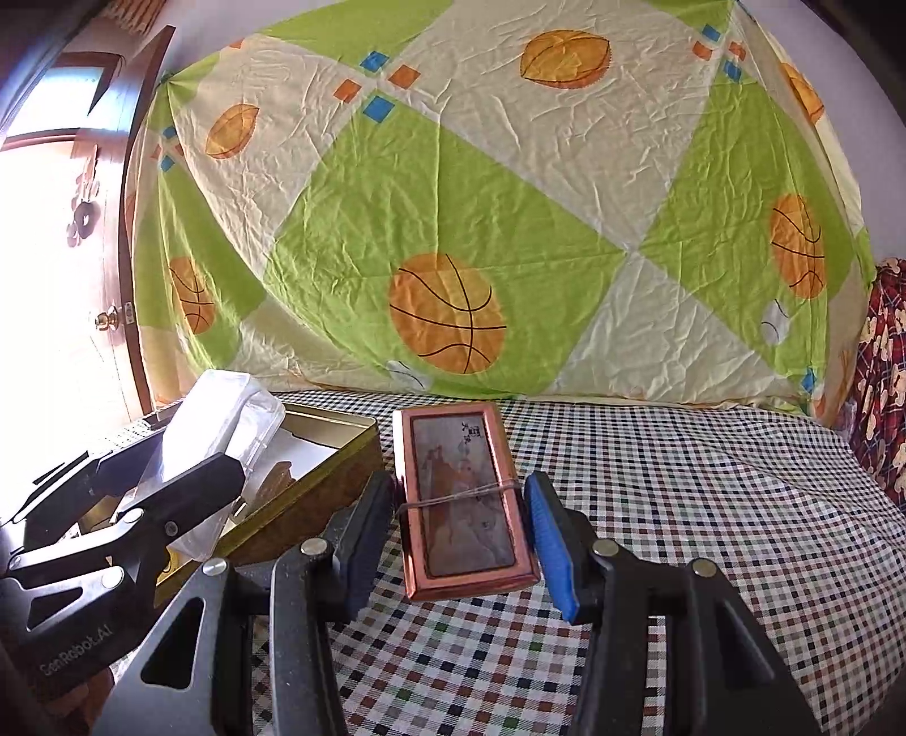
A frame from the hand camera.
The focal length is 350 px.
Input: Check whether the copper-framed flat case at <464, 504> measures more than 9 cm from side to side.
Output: no
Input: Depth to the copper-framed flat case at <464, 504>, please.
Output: Roughly 10.9 cm.
